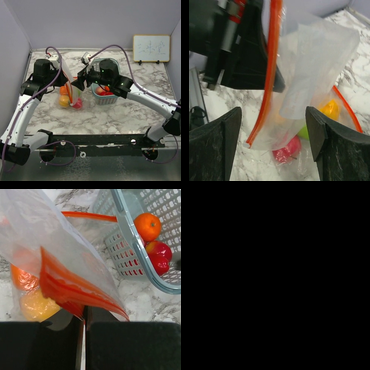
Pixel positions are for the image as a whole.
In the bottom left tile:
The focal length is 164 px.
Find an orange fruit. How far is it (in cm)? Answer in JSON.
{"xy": [147, 226], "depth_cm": 41.2}
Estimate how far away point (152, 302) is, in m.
0.472
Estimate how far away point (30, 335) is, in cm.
3.1
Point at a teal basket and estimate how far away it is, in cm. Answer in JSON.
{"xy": [126, 233], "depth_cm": 29.1}
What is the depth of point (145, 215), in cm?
41.9
